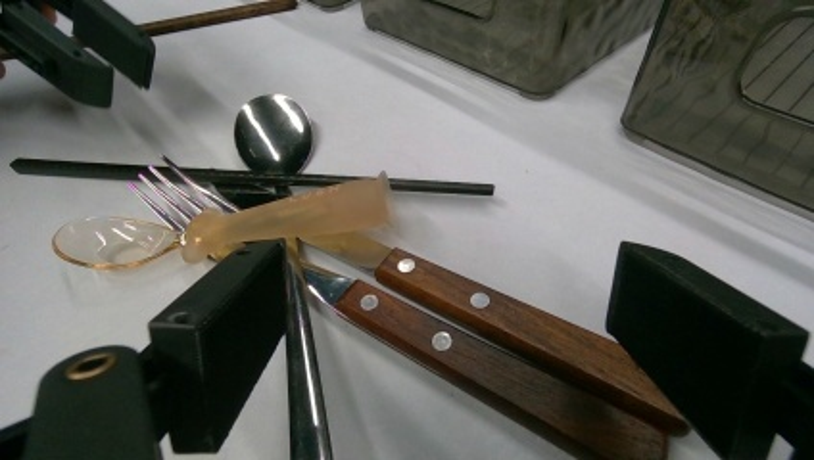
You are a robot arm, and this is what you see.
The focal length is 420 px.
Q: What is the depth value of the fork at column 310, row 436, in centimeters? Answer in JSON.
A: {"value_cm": 11.3}
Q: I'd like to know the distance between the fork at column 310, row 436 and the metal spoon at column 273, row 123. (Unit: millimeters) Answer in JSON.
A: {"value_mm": 142}
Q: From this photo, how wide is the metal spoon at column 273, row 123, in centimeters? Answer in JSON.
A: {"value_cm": 3.6}
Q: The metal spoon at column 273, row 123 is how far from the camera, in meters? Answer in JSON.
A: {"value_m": 0.199}
